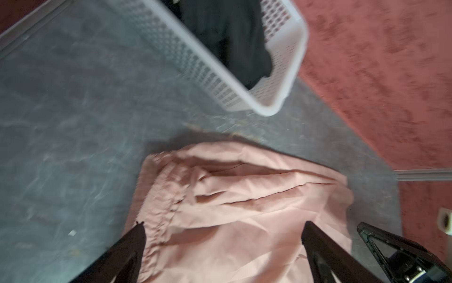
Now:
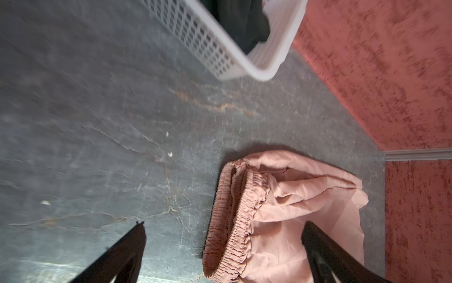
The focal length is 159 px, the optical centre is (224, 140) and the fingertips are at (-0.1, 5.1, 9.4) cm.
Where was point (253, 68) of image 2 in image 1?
[258, 105]
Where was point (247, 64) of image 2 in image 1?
[252, 102]
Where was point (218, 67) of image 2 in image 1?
[225, 102]
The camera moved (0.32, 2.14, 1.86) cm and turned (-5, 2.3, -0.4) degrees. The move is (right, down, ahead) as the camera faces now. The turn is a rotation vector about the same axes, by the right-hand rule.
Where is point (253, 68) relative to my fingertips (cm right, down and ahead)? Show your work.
In image 1: (258, 105)
Lens distortion: small, but non-square pixels can throw off triangulation
Depth by eye ~ 20.2 cm
Right of the camera ~ 3.8 cm
Down from the camera ~ -8.6 cm
Offset = (right, down, depth) - fingertips = (3.8, -8.6, 20.2) - (-0.1, 5.1, 9.4) = (3.9, -13.7, 10.8) cm
Between the fingers? no
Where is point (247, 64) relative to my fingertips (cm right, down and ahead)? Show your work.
In image 1: (252, 102)
Lens distortion: small, but non-square pixels can throw off triangulation
Depth by eye ~ 19.8 cm
Right of the camera ~ 2.9 cm
Down from the camera ~ -8.8 cm
Offset = (right, down, depth) - fingertips = (2.9, -8.8, 19.8) - (-0.1, 5.1, 9.4) = (3.0, -13.9, 10.4) cm
Between the fingers? no
